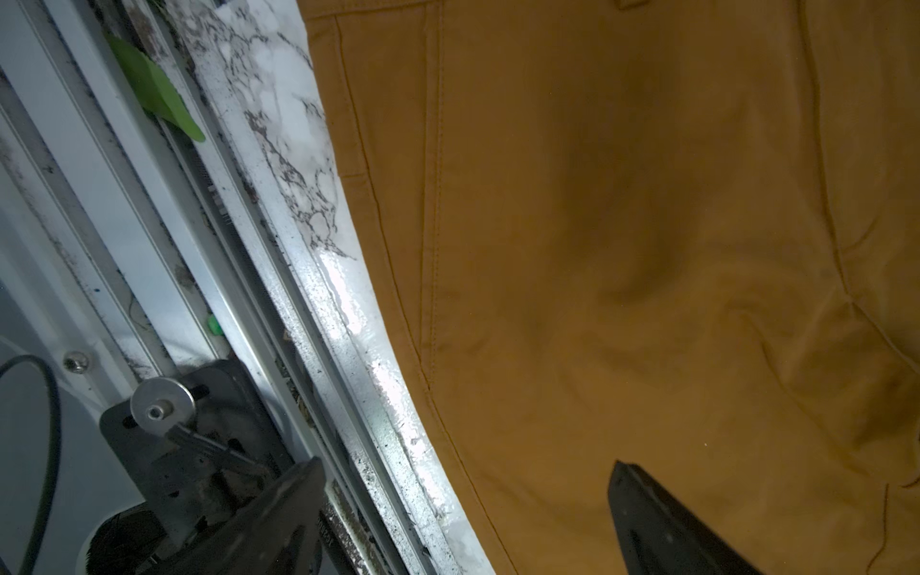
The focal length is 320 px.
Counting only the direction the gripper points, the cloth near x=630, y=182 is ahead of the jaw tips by 100 mm.
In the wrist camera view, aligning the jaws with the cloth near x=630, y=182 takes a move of 81 mm to the right and 62 mm up.
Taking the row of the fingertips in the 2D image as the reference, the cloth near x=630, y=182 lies above it.
